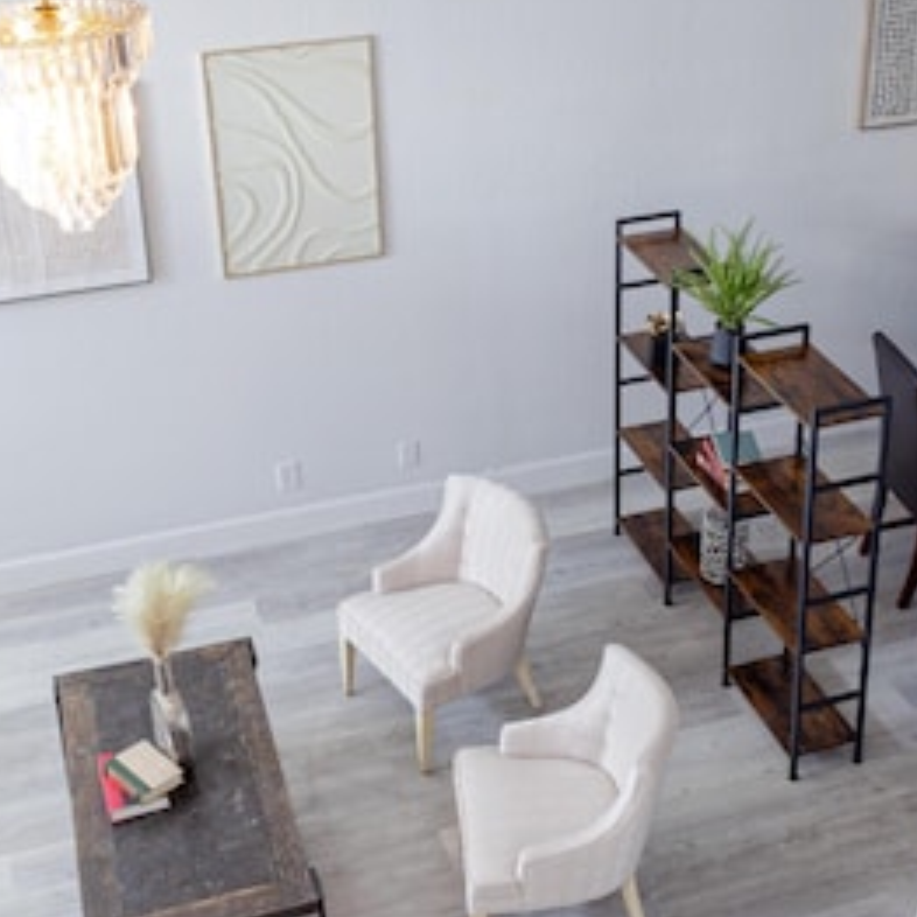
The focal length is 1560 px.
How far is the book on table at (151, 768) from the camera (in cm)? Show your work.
Endpoints: (124, 747), (170, 793)
Actual span ≈ 18.0 cm
Span in the image = √((170 - 124)² + (793 - 747)²) = 65 px
Depth = focal length × actual span / span in the image = 1560 × 18.0 / 65 = 432.0 cm
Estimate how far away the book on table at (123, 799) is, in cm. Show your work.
Endpoints: (100, 754), (170, 808)
Actual span ≈ 24.4 cm
Span in the image = √((170 - 100)² + (808 - 754)²) = 88 px
Depth = focal length × actual span / span in the image = 1560 × 24.4 / 88 = 432.5 cm
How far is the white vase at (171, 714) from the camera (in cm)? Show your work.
Endpoints: (170, 654), (180, 766)
Actual span ≈ 32.4 cm
Span in the image = √((180 - 170)² + (766 - 654)²) = 112 px
Depth = focal length × actual span / span in the image = 1560 × 32.4 / 112 = 451.3 cm
